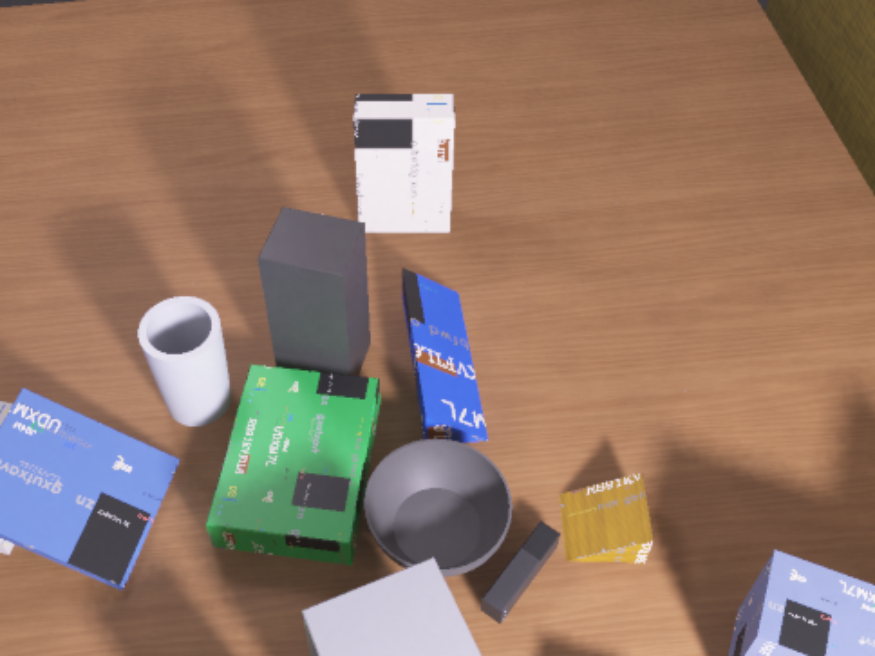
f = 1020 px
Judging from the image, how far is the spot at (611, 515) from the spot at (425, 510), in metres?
0.11
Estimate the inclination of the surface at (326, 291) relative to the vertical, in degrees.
0
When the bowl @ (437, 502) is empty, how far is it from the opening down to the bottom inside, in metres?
0.03
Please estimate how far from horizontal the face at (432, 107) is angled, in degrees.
0
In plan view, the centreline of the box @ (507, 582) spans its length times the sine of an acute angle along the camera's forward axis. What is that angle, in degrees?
54
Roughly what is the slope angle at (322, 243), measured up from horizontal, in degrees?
0
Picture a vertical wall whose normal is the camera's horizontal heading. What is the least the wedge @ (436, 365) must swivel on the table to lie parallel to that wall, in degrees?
82
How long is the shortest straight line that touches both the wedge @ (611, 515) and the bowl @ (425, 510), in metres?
0.04
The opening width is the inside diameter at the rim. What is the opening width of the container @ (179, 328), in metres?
0.04
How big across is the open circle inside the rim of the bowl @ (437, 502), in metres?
0.08
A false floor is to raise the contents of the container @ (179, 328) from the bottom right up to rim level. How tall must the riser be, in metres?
0.07
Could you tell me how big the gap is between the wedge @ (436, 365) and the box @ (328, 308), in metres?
0.03
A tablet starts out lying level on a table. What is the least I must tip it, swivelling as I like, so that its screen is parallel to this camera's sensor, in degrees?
38
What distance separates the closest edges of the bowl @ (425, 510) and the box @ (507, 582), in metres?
0.01
